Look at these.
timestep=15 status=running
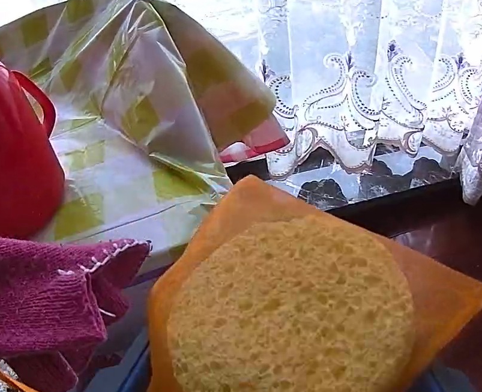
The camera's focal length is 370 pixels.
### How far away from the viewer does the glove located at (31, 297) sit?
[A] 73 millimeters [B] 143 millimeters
B

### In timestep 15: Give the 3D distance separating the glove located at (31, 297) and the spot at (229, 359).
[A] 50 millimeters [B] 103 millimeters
B

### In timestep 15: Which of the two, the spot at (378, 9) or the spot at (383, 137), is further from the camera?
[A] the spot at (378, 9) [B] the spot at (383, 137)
B

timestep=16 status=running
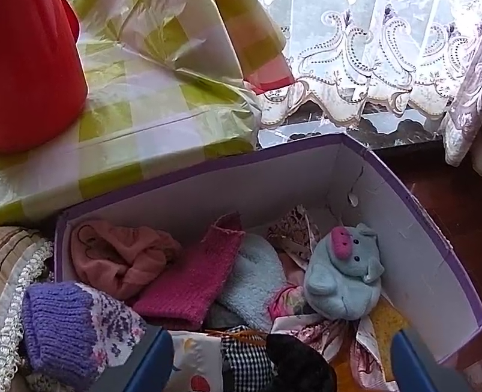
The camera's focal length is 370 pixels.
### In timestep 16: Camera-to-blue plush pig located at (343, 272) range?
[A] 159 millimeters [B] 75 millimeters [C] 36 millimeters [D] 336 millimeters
D

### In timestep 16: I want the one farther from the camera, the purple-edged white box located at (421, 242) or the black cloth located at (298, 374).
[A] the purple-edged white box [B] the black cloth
A

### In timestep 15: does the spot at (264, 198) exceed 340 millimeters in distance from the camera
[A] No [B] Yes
A

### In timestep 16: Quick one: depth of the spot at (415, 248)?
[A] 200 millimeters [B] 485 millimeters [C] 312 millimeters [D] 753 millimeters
C

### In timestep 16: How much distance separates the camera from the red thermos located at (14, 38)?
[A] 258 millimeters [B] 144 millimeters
A

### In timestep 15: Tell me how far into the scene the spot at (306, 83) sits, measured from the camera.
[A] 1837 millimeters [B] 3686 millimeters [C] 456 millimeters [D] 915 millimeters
D

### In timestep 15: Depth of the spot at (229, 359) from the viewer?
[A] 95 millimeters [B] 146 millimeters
A

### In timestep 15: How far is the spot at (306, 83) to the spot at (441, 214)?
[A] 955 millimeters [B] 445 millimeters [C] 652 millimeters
C

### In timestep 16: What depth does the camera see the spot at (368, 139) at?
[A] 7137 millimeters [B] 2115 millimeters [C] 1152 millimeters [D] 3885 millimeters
C

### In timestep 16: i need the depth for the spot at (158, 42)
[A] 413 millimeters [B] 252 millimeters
A

